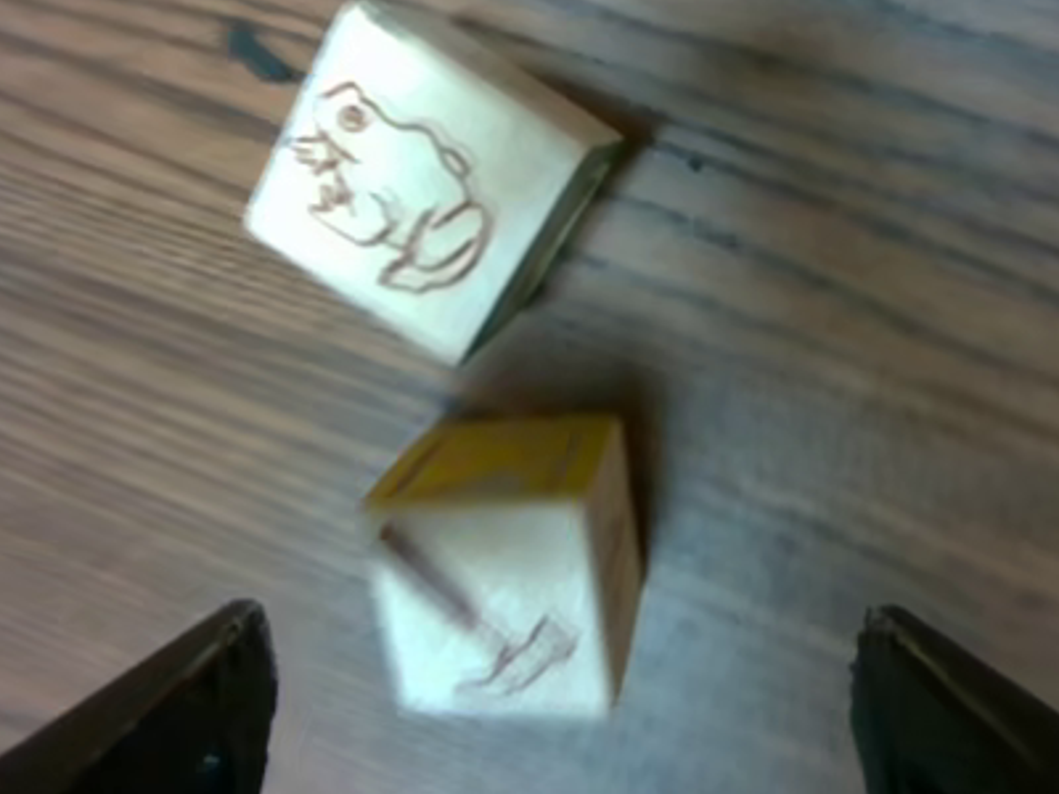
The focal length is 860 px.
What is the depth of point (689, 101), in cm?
11.3
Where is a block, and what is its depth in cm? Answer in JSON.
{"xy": [499, 509], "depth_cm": 10.0}
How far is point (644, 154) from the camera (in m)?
0.116
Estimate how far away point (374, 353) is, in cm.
13.3
